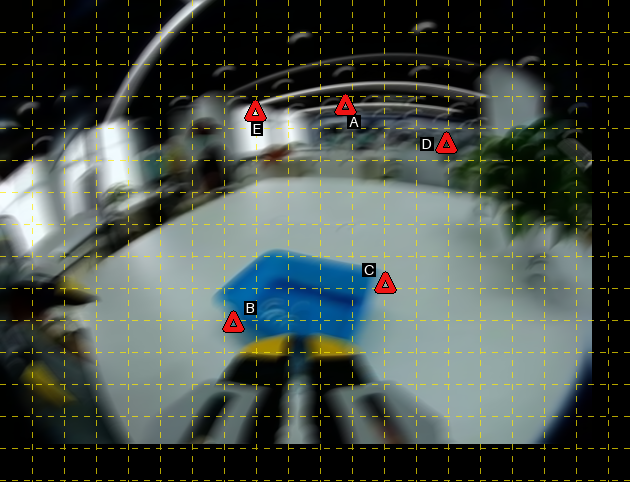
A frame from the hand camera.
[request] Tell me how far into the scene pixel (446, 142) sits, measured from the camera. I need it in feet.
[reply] approximately 7.0 feet
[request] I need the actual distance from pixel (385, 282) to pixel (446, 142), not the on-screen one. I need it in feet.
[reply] approximately 10.0 feet
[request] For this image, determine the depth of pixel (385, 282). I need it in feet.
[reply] approximately 0.9 feet
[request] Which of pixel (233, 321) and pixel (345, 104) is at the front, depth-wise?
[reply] pixel (233, 321)
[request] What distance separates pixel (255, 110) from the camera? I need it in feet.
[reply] approximately 17.0 feet
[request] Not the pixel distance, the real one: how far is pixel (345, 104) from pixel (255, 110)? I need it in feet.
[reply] approximately 8.7 feet
